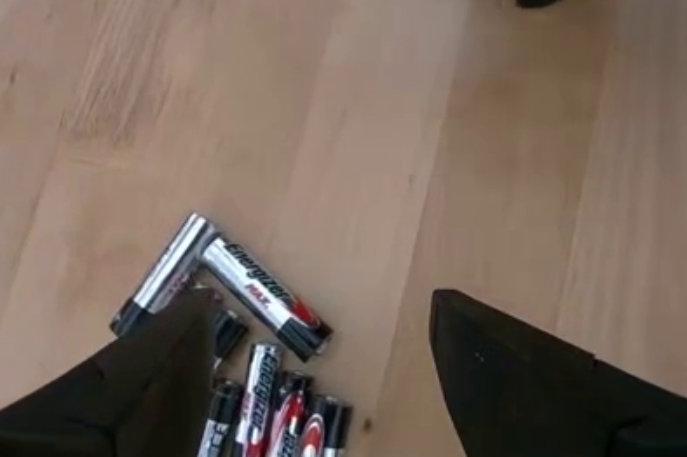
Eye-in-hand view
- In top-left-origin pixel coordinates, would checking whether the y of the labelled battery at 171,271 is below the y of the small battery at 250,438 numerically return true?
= yes
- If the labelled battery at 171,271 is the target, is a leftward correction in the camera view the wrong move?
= no
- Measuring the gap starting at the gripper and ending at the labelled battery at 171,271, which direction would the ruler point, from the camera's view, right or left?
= left
